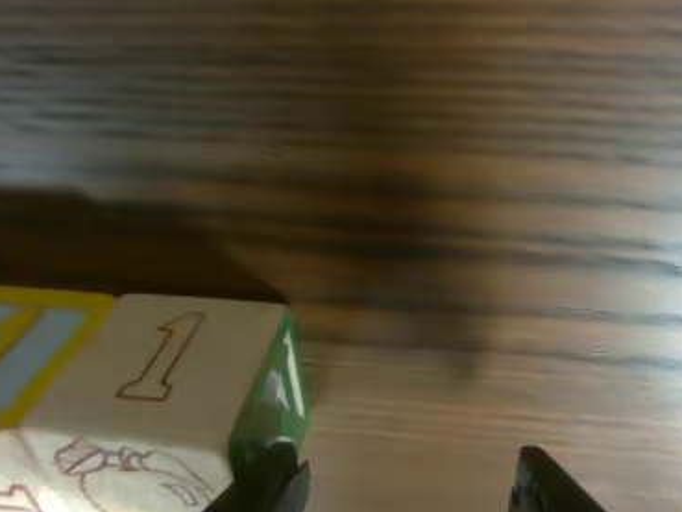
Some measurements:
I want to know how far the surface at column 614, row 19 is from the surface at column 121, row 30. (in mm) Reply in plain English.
That's roughly 64 millimetres.

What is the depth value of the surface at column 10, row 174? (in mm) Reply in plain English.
The camera is 102 millimetres from the surface at column 10, row 174.

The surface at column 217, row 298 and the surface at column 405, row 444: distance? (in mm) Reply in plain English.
Around 48 millimetres, point to point.

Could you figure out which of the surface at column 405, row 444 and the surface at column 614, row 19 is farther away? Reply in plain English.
Looks like the surface at column 405, row 444.

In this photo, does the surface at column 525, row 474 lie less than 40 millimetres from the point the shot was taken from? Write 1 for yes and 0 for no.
0

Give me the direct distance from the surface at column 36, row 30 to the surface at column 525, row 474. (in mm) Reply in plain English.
Approximately 92 millimetres.

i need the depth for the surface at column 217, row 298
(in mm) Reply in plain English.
108 millimetres.

